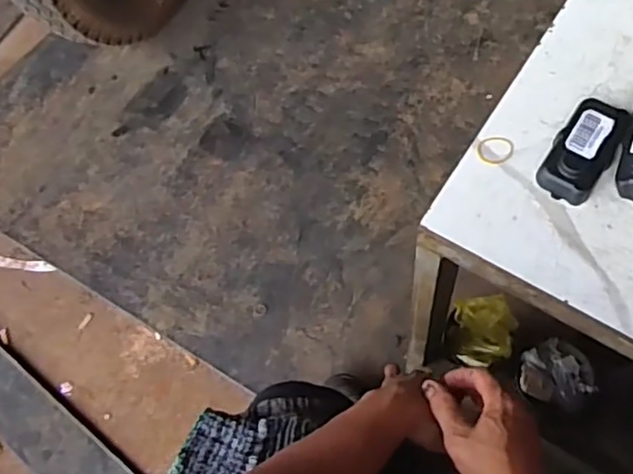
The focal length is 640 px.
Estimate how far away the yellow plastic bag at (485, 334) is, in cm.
96.1
